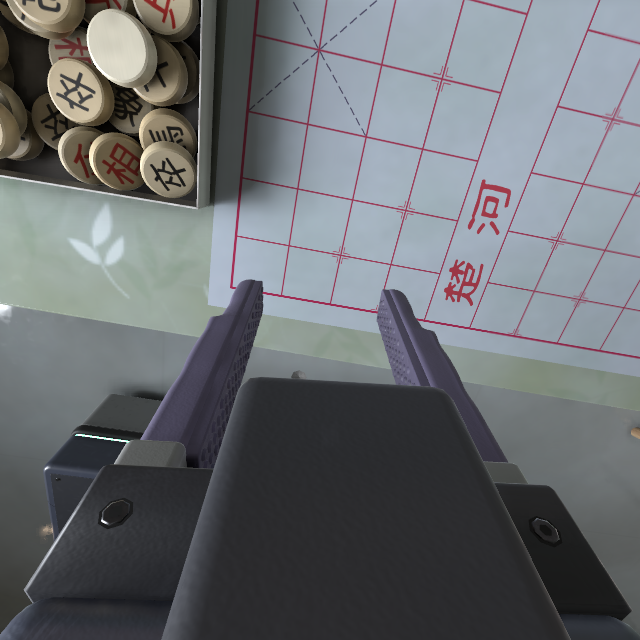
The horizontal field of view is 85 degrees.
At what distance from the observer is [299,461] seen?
0.04 meters

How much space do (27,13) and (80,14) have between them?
2.9 centimetres

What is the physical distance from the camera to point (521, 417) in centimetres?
94.0

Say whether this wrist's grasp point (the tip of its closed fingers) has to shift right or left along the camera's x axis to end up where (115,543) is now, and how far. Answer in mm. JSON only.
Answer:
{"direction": "left", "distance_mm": 30}

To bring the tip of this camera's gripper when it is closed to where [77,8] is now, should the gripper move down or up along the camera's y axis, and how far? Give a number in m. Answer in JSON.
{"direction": "up", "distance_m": 0.184}

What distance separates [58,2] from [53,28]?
0.050 feet

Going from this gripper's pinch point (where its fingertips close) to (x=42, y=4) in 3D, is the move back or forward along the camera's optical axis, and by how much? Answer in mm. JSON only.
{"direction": "forward", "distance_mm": 43}

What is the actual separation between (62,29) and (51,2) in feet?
0.04

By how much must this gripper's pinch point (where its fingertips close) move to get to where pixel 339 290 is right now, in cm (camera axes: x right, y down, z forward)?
(1.8, -1.9, 16.7)

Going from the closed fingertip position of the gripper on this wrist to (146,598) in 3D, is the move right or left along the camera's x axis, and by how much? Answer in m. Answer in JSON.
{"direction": "left", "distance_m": 0.023}

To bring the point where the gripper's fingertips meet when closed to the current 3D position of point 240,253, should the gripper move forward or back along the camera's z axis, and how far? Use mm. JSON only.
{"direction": "forward", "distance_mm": 151}

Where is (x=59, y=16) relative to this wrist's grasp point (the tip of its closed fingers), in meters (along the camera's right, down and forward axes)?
(-0.160, -0.177, 0.046)

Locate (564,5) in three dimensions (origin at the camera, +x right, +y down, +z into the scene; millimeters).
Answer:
(176, -226, 251)

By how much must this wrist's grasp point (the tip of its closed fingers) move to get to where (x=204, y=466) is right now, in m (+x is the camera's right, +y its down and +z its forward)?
(-0.027, 0.043, -0.088)

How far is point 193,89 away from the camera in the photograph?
0.840 feet

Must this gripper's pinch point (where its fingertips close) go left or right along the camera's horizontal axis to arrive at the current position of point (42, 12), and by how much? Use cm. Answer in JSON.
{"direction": "left", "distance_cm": 17.0}

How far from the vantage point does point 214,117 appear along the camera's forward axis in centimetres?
27.6

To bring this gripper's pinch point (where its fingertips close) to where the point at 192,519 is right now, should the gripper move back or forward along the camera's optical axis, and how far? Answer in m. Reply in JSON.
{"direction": "back", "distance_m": 0.115}

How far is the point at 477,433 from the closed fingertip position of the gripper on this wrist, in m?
0.10

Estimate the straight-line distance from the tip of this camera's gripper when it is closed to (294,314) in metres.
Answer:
0.18
